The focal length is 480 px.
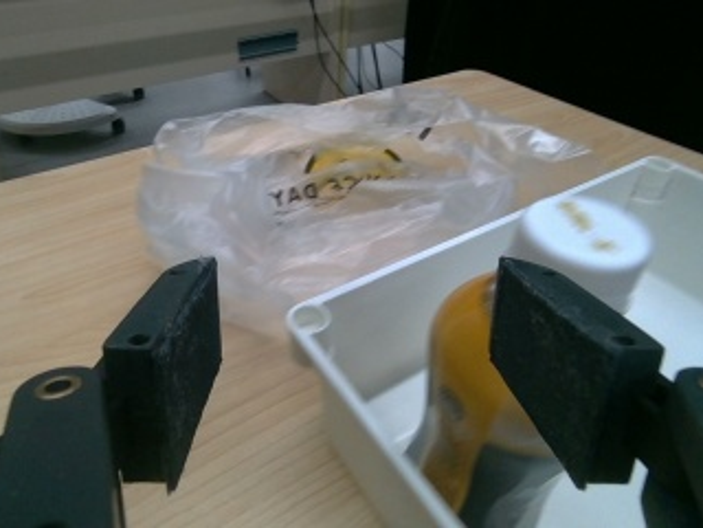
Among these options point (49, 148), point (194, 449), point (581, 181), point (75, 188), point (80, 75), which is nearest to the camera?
point (194, 449)

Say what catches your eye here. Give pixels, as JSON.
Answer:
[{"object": "bottle", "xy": [486, 364]}]

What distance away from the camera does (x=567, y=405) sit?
7.9 centimetres

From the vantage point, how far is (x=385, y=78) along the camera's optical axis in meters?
1.971

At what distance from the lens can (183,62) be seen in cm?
138.8

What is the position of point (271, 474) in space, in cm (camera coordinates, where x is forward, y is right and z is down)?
(23.6, -4.1, 10.6)

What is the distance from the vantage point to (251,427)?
0.255 meters

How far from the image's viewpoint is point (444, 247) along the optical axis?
0.833 feet

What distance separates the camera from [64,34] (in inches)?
46.09

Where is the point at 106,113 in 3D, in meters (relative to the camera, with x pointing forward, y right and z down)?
(1.720, -0.928, -0.571)

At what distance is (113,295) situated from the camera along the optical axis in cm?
32.2

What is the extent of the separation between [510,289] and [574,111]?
24.07 inches

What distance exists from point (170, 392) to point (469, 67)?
169.8cm

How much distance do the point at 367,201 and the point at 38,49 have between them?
1325 millimetres

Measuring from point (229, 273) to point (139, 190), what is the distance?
95 millimetres

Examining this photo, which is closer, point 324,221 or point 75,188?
point 324,221

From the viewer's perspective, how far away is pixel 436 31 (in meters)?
1.454

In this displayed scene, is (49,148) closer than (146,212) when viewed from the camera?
No
